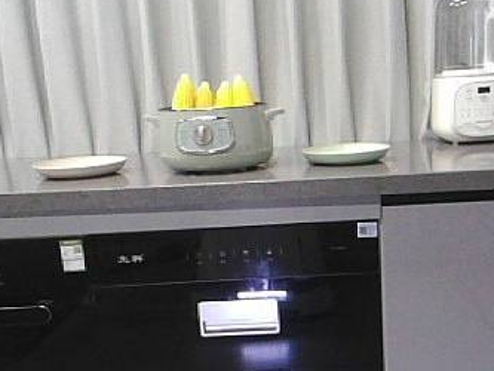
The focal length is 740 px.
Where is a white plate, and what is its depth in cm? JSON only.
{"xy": [76, 166], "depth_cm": 154.0}
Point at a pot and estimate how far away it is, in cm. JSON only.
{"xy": [221, 137], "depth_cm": 148.3}
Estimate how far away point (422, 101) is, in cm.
199.3
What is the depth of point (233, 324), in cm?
150.2
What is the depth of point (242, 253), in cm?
145.9
